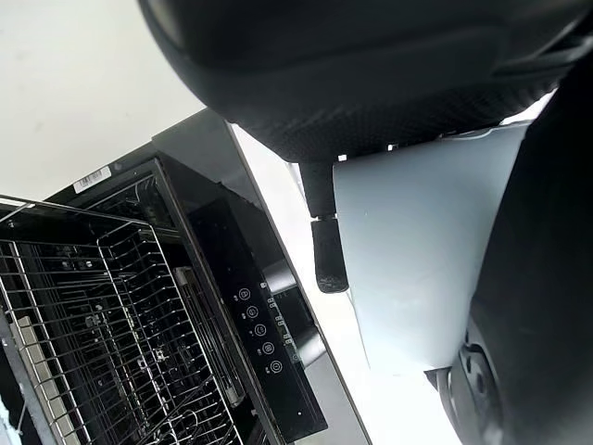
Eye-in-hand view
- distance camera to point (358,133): 6.2 cm
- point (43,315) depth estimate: 35.9 cm
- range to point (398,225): 7.2 cm
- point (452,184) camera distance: 6.7 cm
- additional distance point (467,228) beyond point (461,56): 2.8 cm
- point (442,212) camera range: 6.9 cm
